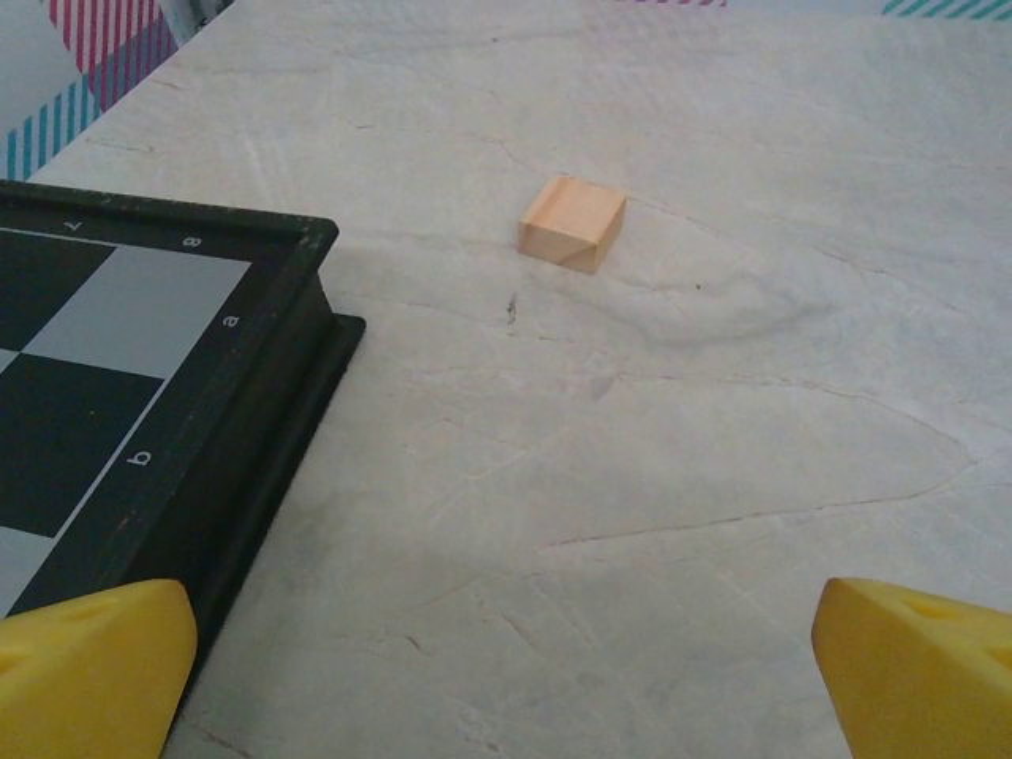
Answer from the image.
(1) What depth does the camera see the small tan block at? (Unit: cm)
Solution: I'd say 21.3 centimeters.
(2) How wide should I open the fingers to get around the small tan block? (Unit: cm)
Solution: I'd estimate 3.2 centimeters.
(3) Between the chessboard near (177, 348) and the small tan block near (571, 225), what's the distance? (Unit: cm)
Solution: I get 13.0 centimeters.
